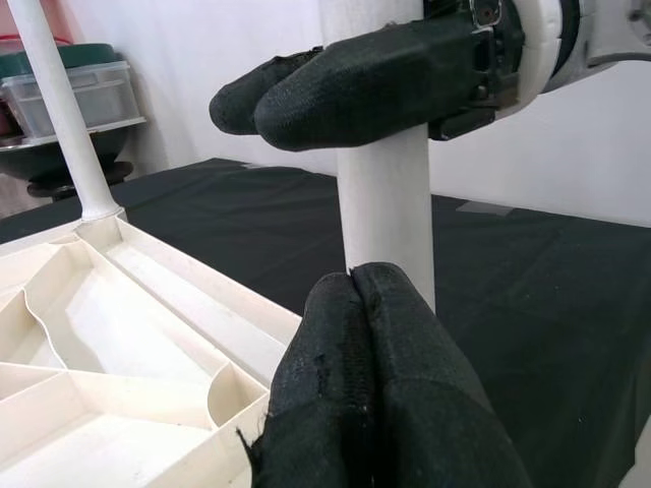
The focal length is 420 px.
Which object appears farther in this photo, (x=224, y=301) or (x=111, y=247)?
(x=111, y=247)

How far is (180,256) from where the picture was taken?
37.9cm

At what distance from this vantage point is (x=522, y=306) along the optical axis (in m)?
0.337

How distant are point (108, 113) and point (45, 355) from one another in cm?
95.4

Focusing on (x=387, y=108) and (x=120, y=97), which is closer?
(x=387, y=108)

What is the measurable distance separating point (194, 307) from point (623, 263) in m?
0.369

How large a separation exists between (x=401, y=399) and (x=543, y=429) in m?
0.218

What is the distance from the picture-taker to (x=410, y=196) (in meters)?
0.150

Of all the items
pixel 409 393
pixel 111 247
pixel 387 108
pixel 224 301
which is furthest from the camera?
pixel 111 247

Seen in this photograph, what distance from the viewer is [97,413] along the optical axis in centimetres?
24.8

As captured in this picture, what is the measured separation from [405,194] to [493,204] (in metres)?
0.423

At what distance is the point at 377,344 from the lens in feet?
0.222

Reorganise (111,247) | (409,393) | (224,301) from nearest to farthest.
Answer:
(409,393) → (224,301) → (111,247)

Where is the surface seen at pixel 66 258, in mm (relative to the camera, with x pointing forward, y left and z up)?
(419, 264, -4)

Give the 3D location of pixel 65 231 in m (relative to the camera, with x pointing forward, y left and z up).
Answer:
(0.486, 0.307, 0.027)

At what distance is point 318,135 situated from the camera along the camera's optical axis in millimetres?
111

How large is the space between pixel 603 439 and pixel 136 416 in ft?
0.833

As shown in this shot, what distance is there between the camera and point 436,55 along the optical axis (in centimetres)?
11.7

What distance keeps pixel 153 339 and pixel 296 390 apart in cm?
26.9

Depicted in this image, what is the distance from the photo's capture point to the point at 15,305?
12.68 inches

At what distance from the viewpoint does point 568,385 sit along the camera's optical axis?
0.850 feet

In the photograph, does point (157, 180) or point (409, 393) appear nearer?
point (409, 393)

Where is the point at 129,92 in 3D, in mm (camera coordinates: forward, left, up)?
(1075, 518, 418)
